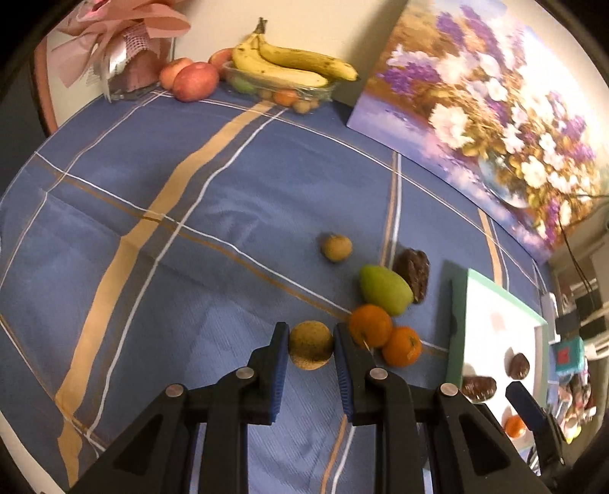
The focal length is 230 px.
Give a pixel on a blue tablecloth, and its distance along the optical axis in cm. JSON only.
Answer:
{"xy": [236, 213], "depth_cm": 20.5}

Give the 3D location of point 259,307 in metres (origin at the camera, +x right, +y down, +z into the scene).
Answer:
(-0.038, 0.031, 0.178)

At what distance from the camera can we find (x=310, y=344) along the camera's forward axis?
0.11m

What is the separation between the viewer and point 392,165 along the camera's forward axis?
0.31 meters

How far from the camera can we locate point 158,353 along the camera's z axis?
0.14m

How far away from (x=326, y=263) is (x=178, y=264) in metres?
0.13

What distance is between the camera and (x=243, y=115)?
274 millimetres

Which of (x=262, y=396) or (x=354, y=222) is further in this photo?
(x=354, y=222)

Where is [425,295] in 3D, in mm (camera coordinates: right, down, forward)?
(116, 28, 210)

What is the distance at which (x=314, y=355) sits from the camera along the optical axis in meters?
0.11

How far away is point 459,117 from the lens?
0.834 feet

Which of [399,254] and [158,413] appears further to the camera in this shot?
[399,254]

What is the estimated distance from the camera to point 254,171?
23.0cm

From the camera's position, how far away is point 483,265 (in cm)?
27.5

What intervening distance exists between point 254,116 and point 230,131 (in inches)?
2.12

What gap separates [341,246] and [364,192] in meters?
0.10

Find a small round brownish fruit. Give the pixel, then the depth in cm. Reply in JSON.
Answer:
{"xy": [310, 344], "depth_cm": 11.2}

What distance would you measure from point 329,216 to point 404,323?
130 mm

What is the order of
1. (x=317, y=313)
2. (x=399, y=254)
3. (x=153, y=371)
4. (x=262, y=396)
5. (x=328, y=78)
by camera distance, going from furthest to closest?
(x=328, y=78)
(x=399, y=254)
(x=317, y=313)
(x=153, y=371)
(x=262, y=396)
